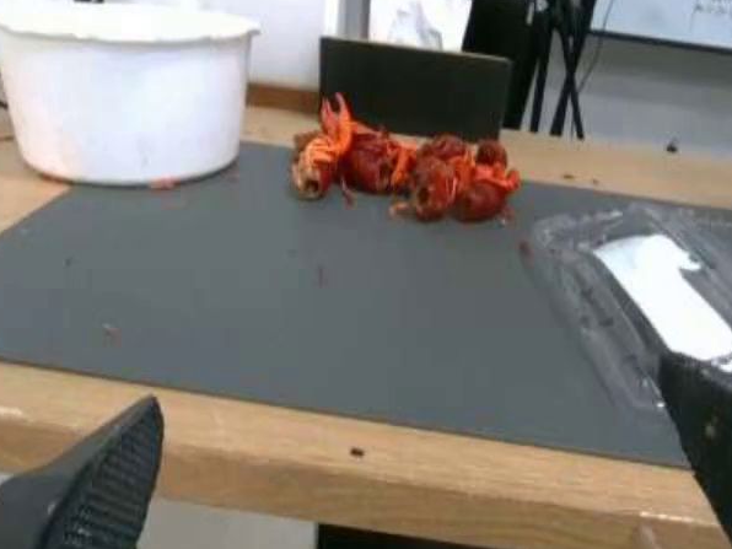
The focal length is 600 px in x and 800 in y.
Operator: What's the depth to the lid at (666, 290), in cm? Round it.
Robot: approx. 34 cm
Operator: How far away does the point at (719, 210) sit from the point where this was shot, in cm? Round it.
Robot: approx. 61 cm
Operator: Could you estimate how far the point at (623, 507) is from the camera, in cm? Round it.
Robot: approx. 23 cm
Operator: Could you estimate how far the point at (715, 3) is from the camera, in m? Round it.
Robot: approx. 2.46 m
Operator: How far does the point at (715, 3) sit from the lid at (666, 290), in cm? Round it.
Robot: approx. 257 cm
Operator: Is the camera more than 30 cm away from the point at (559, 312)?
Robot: yes
